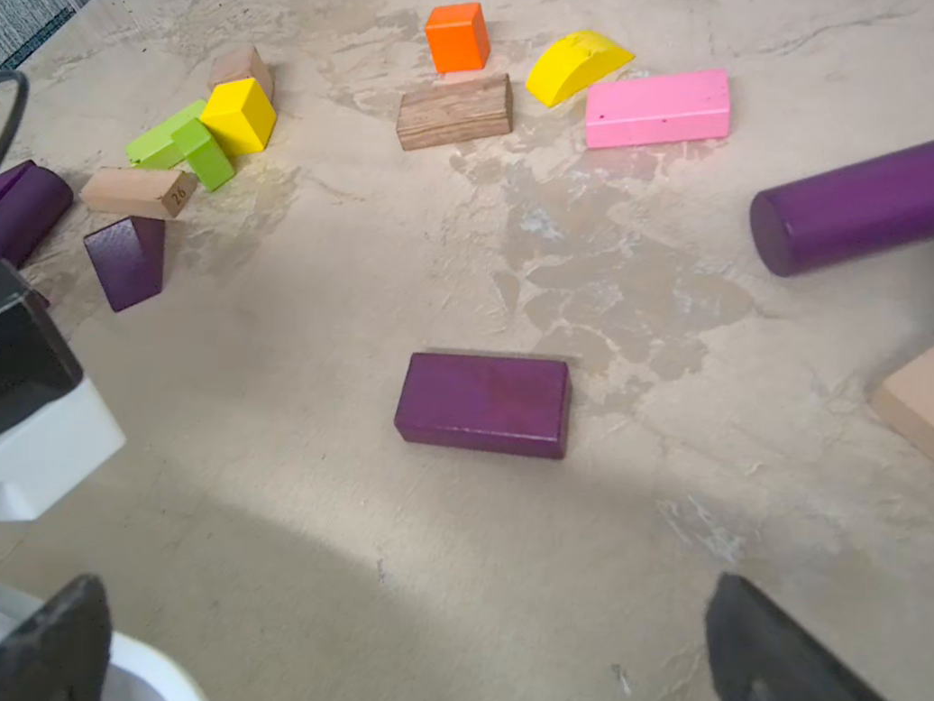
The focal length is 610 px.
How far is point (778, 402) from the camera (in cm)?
19.9
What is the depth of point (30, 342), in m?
0.129
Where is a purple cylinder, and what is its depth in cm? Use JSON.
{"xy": [867, 206], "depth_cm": 20.1}
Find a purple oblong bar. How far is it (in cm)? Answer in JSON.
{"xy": [482, 402], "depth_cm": 21.4}
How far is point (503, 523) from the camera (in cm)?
20.2
